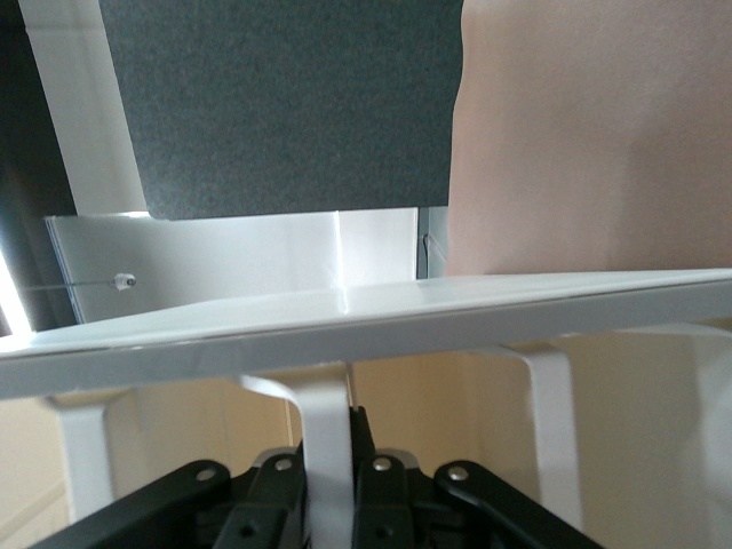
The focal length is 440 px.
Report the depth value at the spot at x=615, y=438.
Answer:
roughly 0.204 m
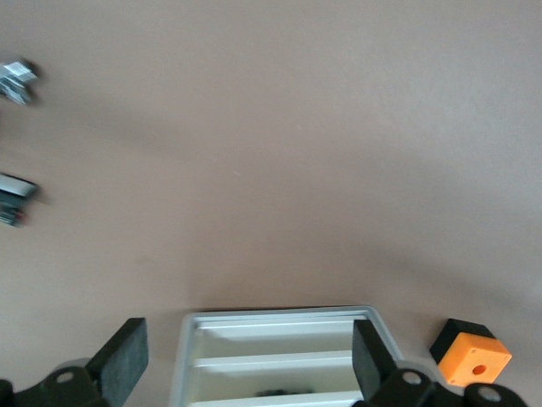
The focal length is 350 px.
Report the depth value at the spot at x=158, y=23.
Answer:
roughly 0.369 m
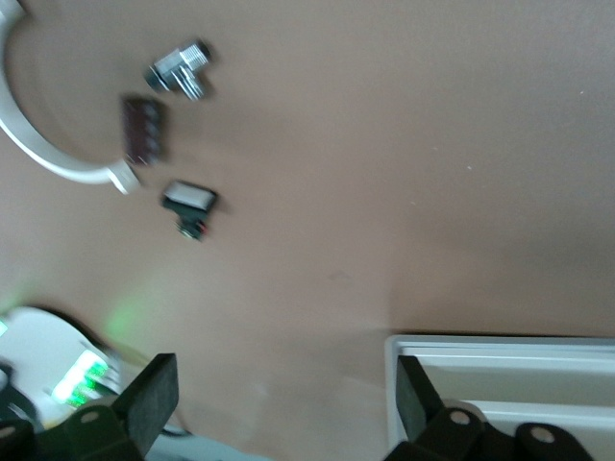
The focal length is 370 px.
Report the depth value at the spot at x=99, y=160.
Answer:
roughly 0.398 m
